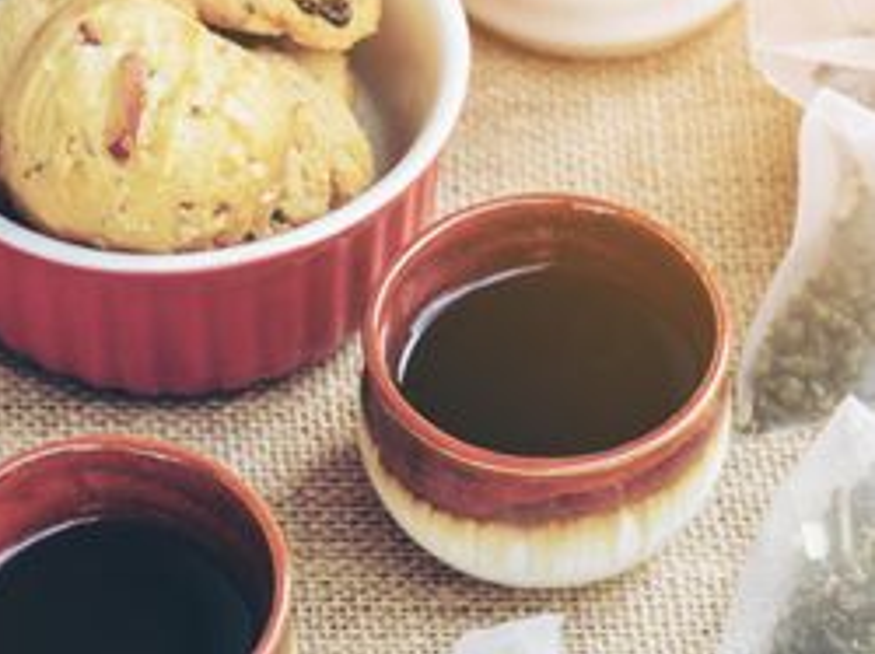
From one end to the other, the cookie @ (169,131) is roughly 6 centimetres.
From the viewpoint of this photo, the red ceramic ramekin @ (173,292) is 70 centimetres away.
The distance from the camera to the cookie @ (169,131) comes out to 69 centimetres.
